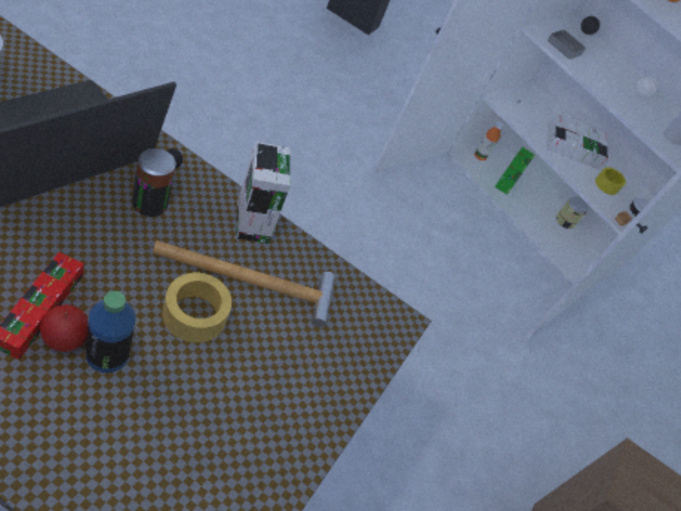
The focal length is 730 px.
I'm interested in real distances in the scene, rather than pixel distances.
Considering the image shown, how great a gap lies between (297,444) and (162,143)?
26.76 inches

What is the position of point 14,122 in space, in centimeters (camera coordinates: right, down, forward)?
(-62.3, -25.3, 138.1)

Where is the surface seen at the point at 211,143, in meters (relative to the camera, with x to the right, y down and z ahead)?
(-0.480, -0.416, 2.702)

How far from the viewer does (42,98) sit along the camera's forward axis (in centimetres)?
143.9

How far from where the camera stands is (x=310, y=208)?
265.3cm

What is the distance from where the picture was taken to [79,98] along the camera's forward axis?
147.0 cm

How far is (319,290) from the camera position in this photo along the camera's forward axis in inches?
53.10

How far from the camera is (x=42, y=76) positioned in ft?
4.897

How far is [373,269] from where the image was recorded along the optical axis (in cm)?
256.6

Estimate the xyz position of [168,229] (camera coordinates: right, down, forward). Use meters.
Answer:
(-0.320, -0.048, 1.353)

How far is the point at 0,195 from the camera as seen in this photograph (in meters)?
1.238

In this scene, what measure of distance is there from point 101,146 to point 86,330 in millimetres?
356

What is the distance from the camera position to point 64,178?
131.8cm

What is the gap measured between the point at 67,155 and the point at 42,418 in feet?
1.481

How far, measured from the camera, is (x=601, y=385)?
256.1 cm

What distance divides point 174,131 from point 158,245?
4.871 feet
